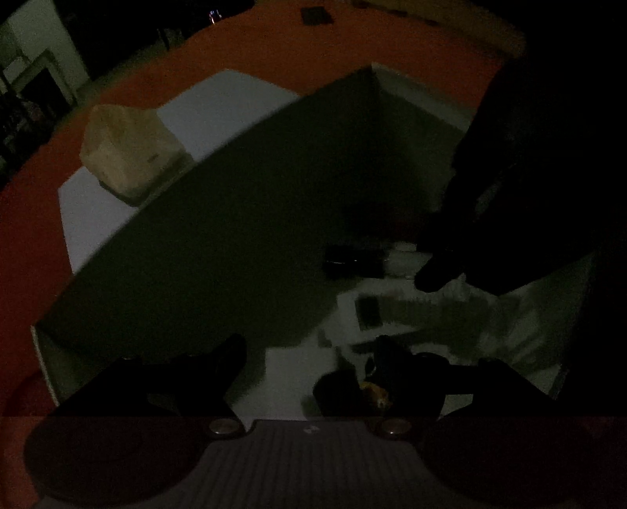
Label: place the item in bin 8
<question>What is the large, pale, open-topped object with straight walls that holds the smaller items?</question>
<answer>An open box</answer>
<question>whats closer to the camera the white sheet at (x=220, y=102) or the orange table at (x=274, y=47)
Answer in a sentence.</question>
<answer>The white sheet is closer to the camera.</answer>
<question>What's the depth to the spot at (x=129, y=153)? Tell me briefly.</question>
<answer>24.9cm, roughly.</answer>
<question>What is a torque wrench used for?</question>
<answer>It is used to tighten a bolt or nut to a set torque.</answer>
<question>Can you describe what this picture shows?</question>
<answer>A dim view from a gripper shows a pale open box holding several small items on an orange surface, with a dark shape reaching in from the right and a crumpled tan object outside the box.</answer>
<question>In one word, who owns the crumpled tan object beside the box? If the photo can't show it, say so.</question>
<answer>Unknown</answer>
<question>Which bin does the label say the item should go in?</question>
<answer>Bin 8</answer>
